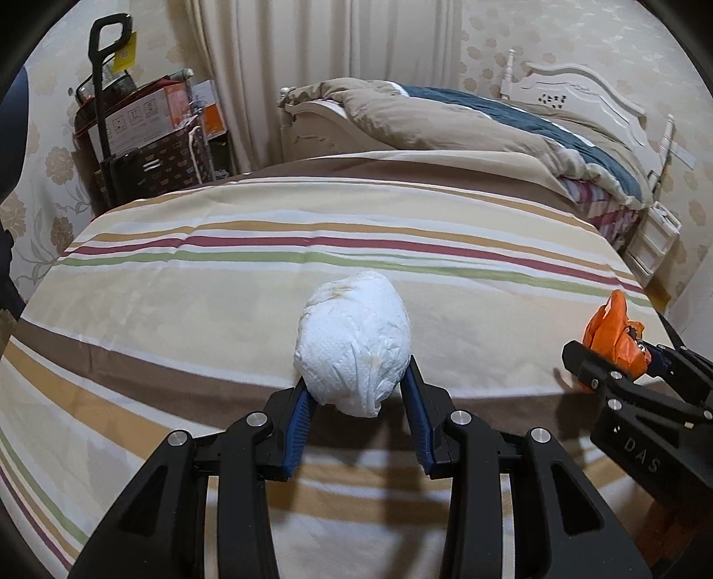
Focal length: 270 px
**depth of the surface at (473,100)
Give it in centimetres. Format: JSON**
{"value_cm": 115.0}

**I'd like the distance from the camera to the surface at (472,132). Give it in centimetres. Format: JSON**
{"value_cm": 37.8}

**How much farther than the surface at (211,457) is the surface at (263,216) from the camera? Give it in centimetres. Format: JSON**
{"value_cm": 17.5}

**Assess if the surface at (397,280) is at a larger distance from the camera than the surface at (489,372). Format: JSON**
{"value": true}

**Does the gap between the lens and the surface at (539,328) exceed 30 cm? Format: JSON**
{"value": false}

